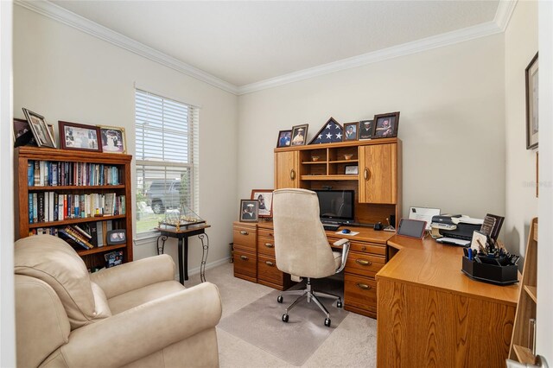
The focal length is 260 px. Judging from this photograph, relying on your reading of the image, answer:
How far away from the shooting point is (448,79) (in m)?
2.78

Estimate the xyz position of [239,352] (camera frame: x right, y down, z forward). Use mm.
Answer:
(-280, 1280, 1990)

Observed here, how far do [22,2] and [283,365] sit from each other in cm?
353

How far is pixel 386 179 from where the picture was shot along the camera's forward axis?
110 inches

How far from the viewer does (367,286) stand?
2.50 m

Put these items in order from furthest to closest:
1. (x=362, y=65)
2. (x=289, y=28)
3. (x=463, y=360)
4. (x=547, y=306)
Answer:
(x=362, y=65)
(x=289, y=28)
(x=463, y=360)
(x=547, y=306)

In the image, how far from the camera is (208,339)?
5.03ft

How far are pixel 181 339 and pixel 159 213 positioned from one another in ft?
7.20

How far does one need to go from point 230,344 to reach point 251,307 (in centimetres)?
61

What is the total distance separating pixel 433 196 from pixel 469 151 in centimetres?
57

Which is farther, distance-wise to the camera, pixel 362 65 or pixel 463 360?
pixel 362 65

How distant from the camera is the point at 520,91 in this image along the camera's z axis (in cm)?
201

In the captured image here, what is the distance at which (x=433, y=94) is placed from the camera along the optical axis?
2859mm

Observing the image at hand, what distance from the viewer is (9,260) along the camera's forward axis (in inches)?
18.3

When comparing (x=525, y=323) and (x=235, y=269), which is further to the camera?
(x=235, y=269)

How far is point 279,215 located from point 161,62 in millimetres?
2439

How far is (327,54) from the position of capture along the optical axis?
3.21m

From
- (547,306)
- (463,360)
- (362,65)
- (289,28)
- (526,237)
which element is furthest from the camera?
(362,65)

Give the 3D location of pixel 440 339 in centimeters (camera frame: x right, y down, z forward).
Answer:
(84, 80, 135)

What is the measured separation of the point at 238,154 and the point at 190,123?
0.98 meters

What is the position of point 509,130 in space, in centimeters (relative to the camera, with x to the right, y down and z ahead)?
(212, -49, 238)

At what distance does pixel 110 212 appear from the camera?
2502 millimetres

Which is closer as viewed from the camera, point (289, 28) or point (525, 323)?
point (525, 323)
